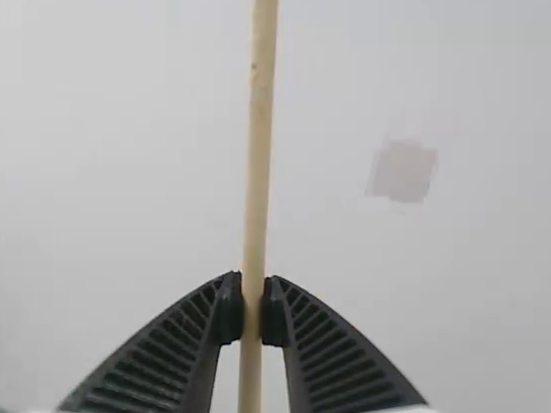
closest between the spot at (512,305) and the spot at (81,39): The spot at (512,305)
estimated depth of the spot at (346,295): 0.470 meters
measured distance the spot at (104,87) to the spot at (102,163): 0.086 meters
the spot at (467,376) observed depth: 0.447 meters
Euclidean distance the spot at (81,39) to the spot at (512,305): 0.538 meters
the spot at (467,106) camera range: 0.418 meters
